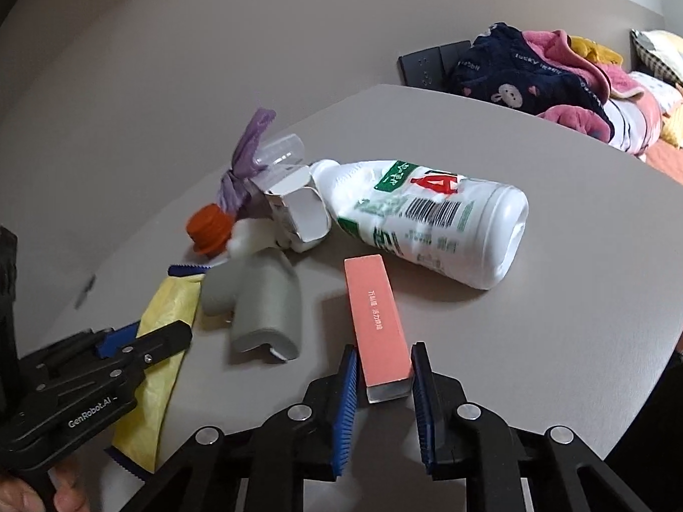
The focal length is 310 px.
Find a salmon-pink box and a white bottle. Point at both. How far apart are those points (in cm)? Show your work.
Salmon-pink box: at (377, 322), depth ≈ 12.3 cm
White bottle: at (435, 222), depth ≈ 13.6 cm
Offset across the image ≈ 5.0 cm
Depth offset = 13.6 − 12.3 = 1.3 cm
Straight-line distance = √(offset across the image² + depth offset²) = √(5.0² + 1.3²) = 5.2 cm
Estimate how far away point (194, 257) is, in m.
0.242
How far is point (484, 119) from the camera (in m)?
0.267
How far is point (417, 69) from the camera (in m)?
0.445
